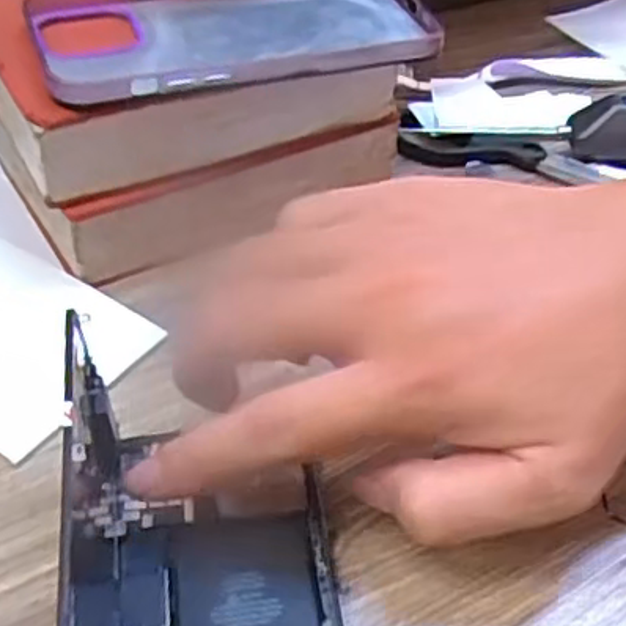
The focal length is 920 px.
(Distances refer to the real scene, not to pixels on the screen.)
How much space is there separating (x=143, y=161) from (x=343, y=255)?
0.422 ft

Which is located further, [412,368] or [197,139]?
[197,139]

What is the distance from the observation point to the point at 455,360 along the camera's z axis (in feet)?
0.833

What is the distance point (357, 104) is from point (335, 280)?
14.9 cm

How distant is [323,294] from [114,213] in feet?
0.447

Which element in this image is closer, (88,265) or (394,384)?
(394,384)

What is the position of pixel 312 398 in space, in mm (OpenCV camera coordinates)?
(0, 24, 259)

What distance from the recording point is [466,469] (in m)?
0.261

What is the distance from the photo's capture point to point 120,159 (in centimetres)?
36.2

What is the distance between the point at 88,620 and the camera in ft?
0.895

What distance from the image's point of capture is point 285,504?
0.304m

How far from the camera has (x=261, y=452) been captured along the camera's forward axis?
0.260 metres

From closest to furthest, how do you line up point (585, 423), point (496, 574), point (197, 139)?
point (585, 423) → point (496, 574) → point (197, 139)

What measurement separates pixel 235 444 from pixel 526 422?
0.272 ft

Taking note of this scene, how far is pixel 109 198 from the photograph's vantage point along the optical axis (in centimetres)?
37.0

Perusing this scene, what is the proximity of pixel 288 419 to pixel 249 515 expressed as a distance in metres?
0.058

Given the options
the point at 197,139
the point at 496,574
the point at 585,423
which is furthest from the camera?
the point at 197,139

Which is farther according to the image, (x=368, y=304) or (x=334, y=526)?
(x=334, y=526)

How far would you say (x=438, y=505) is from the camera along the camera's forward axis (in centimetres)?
26.0

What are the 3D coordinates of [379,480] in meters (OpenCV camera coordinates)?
(0.021, 0.052, 0.282)

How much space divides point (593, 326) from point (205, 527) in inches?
5.44

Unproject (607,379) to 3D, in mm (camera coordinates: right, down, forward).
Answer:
(83, 19, 254)

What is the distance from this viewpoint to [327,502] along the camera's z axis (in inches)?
12.17
